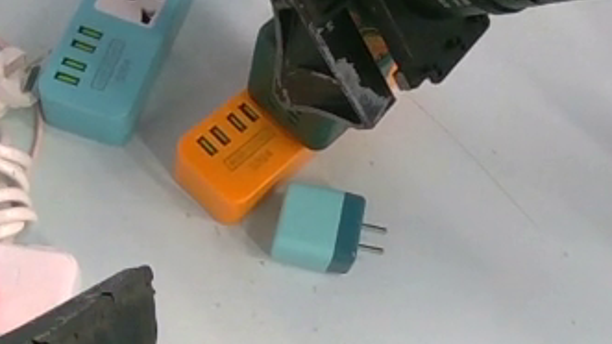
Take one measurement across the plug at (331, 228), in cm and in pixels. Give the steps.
Physical size ≈ 4.4 cm
Opposite edges: (322, 270), (341, 191)
Size in the image = sqrt((341 - 322)^2 + (270 - 191)^2) = 81 px
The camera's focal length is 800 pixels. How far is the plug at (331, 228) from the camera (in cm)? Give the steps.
Distance = focal length * physical size / size in the image = 800 * 4.4 / 81 = 43.5 cm
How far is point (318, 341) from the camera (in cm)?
42.8
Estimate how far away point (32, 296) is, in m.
0.367
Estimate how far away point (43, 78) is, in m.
0.415
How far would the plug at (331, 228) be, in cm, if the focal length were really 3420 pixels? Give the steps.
Distance = focal length * physical size / size in the image = 3420 * 4.4 / 81 = 185.8 cm
